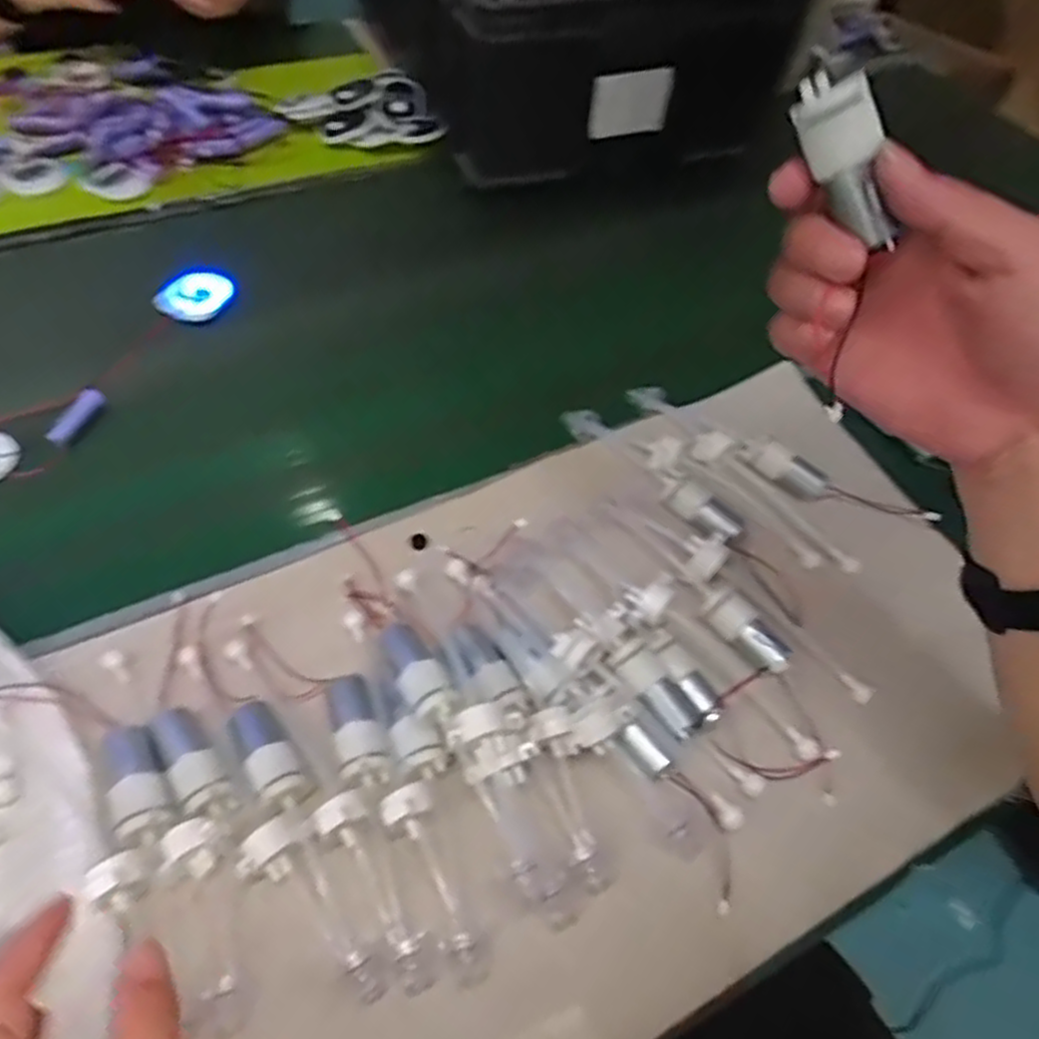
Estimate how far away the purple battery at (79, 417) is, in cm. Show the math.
Opposite edges: (100, 391), (51, 444)
True span: about 5.2 cm
Span in pixels = sqrt((100 - 51)^2 + (444 - 391)^2) = 72 px
Focal length: about 770 px
Distance = focal length * true span / span in pixels = 770 * 5.2 / 72 = 55.6 cm
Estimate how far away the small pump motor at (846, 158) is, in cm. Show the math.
Opposite edges: (819, 68), (877, 251)
True span: about 7.1 cm
Span in pixels = sqrt((877 - 819)^2 + (251 - 68)^2) = 192 px
Distance = focal length * true span / span in pixels = 770 * 7.1 / 192 = 28.5 cm
